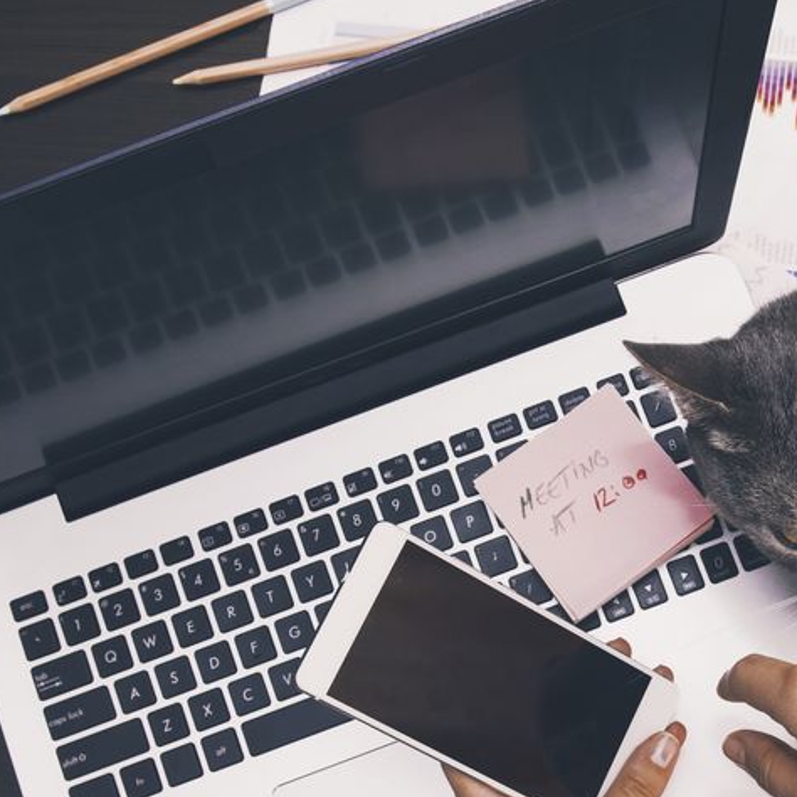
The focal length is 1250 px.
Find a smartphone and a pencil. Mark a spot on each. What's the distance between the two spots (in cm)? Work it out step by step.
Smartphone: at (480, 678), depth ~ 46.2 cm
Pencil: at (290, 61), depth ~ 54.7 cm
Gap in the image plane ~ 27.8 cm
Depth gap = 54.7 - 46.2 = 8.5 cm
Total distance = sqrt(gap in the image plane**2 + depth gap**2) = sqrt(27.8**2 + 8.5**2) = 29.1 cm
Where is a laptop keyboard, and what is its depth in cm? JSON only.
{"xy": [263, 599], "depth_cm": 50.2}
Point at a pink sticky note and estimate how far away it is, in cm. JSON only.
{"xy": [594, 503], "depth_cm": 49.7}
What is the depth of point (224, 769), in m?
0.492
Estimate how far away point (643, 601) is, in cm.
49.8
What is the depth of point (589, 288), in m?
0.515
